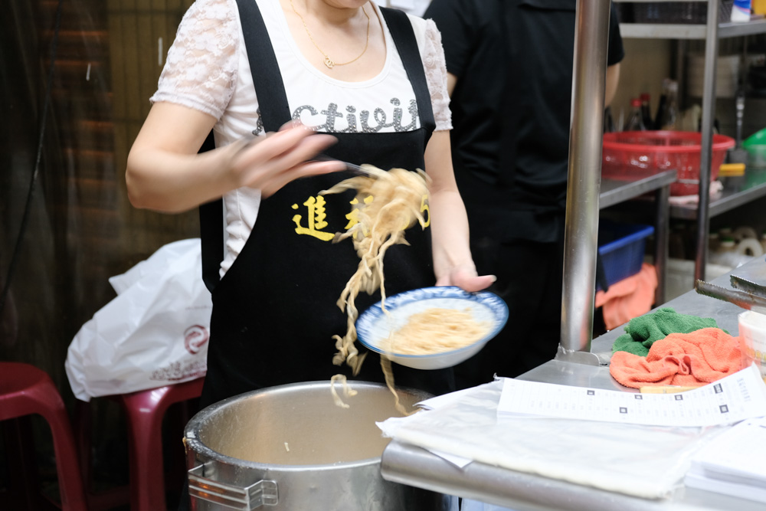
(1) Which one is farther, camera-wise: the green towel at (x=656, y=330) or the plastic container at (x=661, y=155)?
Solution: the plastic container
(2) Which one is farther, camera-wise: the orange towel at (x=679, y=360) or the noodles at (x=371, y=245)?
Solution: the noodles
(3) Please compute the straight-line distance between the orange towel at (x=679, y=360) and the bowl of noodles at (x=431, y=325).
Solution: ~1 ft
